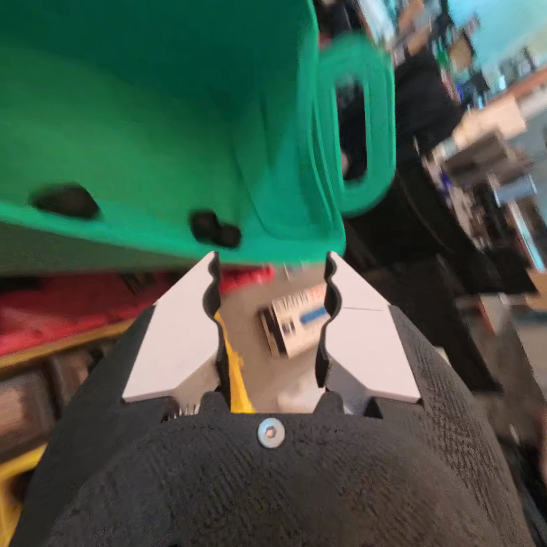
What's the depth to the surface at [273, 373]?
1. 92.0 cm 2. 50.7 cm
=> 2. 50.7 cm
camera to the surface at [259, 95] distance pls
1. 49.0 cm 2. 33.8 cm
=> 2. 33.8 cm
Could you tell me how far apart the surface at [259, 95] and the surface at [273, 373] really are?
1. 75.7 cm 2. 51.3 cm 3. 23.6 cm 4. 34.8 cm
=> 2. 51.3 cm
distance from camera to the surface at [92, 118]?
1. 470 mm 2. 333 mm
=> 2. 333 mm
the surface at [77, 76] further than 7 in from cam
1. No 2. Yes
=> 2. Yes
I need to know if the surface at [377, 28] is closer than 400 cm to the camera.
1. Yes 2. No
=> 1. Yes
